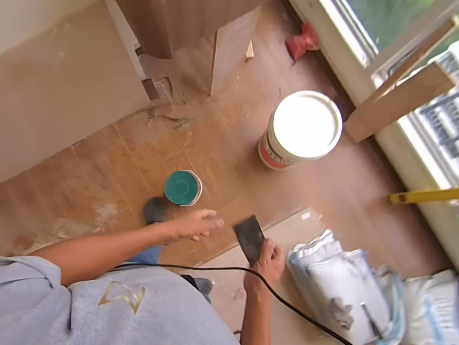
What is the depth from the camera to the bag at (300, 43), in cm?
144.1
